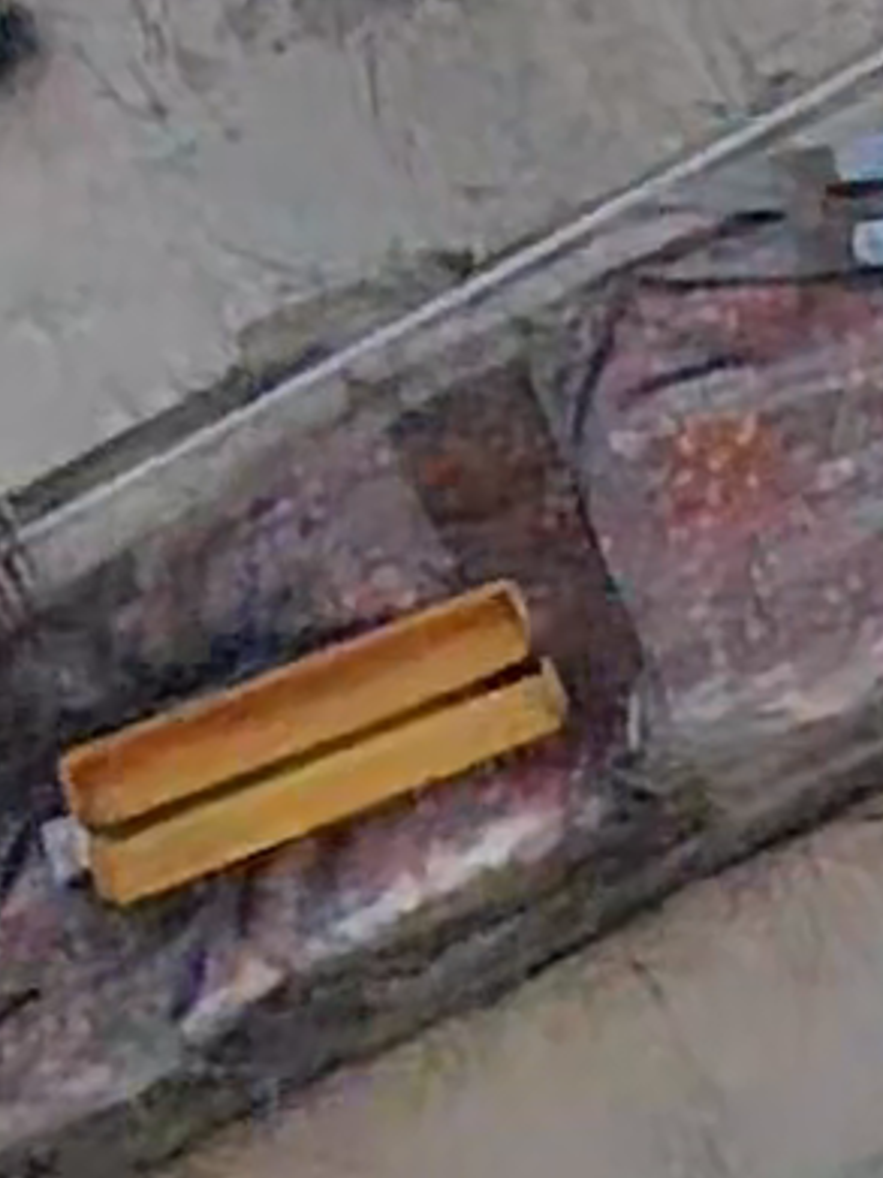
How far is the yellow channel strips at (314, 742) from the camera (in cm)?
33.4
